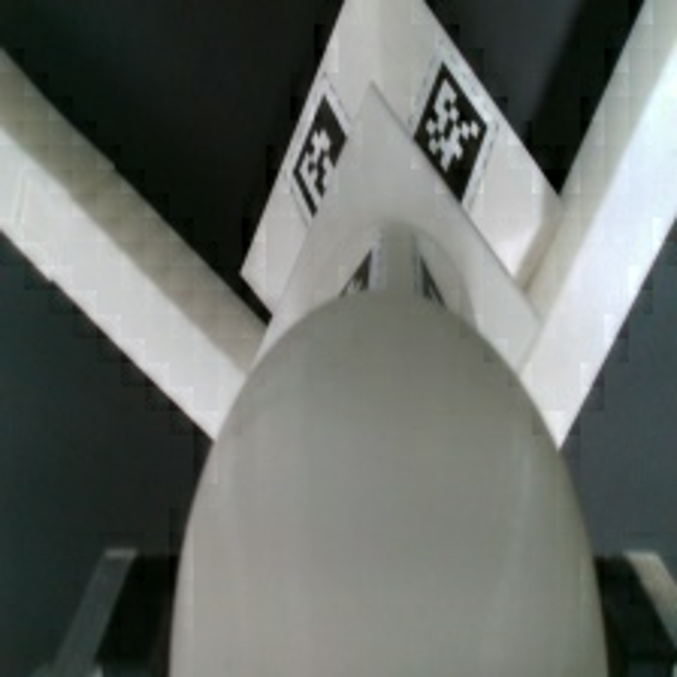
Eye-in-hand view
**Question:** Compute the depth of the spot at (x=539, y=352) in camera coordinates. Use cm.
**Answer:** 16 cm.

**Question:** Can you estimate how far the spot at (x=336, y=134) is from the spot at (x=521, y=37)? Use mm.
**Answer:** 68 mm.

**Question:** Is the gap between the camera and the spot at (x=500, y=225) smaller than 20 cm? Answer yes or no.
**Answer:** Yes.

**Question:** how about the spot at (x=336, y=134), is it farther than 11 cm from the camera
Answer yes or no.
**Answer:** Yes.

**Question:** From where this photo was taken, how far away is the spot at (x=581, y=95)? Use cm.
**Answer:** 17 cm.

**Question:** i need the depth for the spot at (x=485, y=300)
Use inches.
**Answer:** 5 in.

